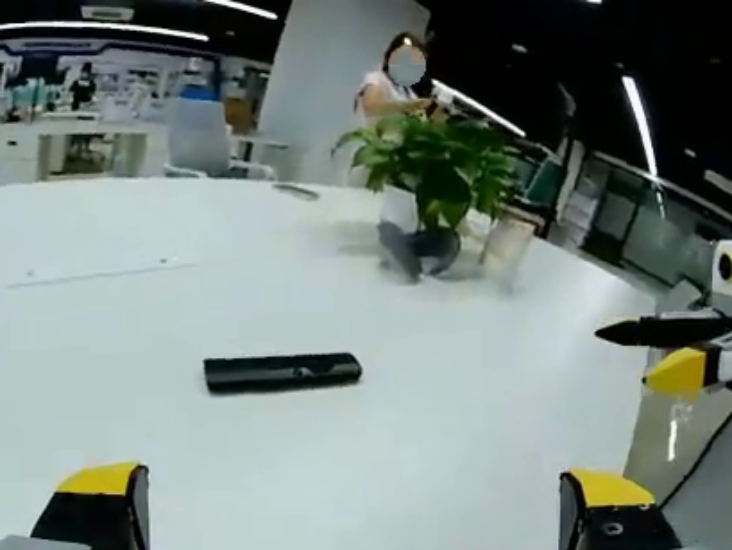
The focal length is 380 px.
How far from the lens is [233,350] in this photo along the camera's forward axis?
0.35 m

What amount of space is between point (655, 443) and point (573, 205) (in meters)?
4.82

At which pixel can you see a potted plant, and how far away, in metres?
(435, 172), 0.697 metres

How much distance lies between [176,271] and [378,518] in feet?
1.32

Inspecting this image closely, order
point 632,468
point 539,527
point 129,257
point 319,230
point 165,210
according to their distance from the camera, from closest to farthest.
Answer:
point 539,527, point 632,468, point 129,257, point 165,210, point 319,230

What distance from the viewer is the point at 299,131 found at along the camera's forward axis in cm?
287.5

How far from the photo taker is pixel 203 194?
0.86 metres

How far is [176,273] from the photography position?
1.525 feet

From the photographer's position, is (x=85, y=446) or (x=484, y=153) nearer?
(x=85, y=446)

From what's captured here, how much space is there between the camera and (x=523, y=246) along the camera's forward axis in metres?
0.75

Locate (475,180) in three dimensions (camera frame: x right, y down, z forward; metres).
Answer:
(0.212, -0.184, 0.697)

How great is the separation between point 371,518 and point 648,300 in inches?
56.45

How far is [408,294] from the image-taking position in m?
0.60

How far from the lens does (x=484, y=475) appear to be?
278mm

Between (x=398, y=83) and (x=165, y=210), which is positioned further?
(x=398, y=83)

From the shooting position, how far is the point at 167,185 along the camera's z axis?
86.0 cm

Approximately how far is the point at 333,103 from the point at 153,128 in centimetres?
137.7

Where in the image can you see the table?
[36, 360]

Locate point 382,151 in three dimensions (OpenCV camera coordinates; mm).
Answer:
(32, -244, 721)

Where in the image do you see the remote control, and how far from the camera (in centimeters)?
[283,373], 32.6 centimeters
